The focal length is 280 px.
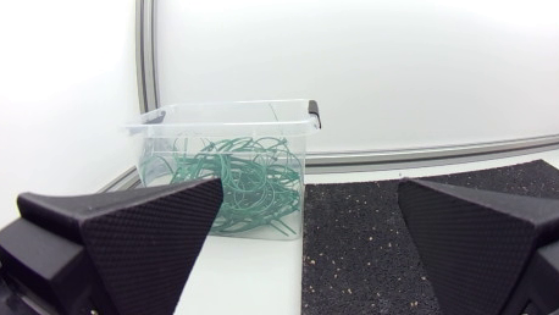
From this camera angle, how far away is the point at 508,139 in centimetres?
57.0

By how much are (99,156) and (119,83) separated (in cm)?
16.3

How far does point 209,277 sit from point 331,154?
398 mm

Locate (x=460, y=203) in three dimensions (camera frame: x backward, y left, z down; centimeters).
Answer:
(-6.5, -5.0, 1.5)

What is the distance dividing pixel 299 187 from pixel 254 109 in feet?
0.625

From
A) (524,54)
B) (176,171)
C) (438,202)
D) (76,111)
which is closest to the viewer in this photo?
(438,202)

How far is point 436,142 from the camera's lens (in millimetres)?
608

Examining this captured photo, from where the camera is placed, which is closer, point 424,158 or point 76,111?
point 76,111

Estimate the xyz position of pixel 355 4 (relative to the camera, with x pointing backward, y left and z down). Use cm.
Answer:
(-51.8, -16.2, -33.0)

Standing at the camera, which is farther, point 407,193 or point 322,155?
point 322,155

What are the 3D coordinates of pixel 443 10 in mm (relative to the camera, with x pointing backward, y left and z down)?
(-496, -382, -335)

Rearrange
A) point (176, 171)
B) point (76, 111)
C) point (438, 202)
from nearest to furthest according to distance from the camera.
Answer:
point (438, 202) → point (176, 171) → point (76, 111)

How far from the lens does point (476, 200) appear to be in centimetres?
5.9

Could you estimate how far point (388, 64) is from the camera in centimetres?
55.8

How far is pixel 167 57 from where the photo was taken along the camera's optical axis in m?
0.601

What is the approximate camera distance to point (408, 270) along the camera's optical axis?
0.279m

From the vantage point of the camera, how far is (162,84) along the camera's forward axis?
24.58 inches

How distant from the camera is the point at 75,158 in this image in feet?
1.307

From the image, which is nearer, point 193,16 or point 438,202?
point 438,202

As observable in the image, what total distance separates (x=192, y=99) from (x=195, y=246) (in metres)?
0.592

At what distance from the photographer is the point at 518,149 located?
0.548 metres

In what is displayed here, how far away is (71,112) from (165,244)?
46.5cm

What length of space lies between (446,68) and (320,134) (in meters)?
0.346
